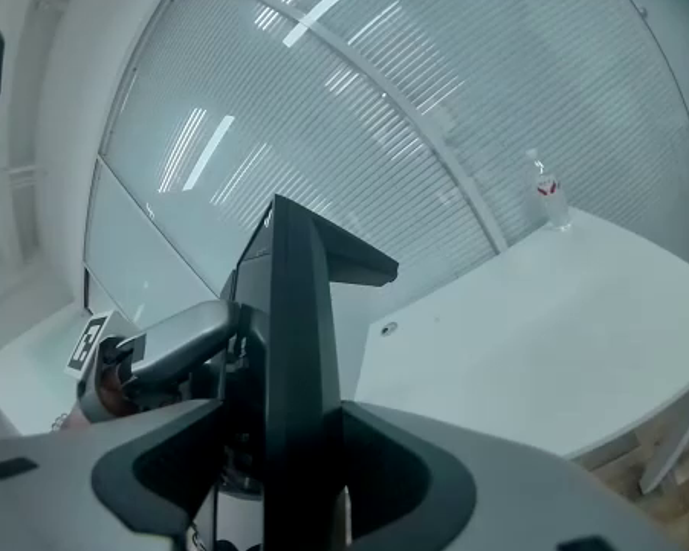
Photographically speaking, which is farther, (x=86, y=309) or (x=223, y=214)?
(x=86, y=309)

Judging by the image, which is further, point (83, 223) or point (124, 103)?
point (83, 223)

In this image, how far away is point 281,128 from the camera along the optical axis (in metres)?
0.710

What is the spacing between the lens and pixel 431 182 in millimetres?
725

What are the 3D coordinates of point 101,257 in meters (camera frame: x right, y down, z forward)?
(-1.752, -0.181, 1.115)

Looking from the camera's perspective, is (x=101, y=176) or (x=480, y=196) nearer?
(x=480, y=196)

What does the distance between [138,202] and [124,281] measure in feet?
2.281

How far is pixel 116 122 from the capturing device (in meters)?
0.719

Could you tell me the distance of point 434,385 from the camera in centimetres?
49.1

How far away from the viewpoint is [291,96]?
0.663 meters

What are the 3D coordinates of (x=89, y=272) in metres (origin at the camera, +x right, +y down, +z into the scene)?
(-2.126, -0.077, 1.219)

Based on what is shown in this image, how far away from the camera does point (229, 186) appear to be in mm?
811

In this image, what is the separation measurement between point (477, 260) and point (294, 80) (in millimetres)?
859

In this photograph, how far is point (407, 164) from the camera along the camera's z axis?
0.714 metres

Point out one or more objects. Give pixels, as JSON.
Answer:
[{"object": "table", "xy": [561, 336]}]

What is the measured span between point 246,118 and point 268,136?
0.113 m

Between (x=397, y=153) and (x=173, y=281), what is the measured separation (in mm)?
1238

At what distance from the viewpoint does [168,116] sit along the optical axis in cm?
70.9
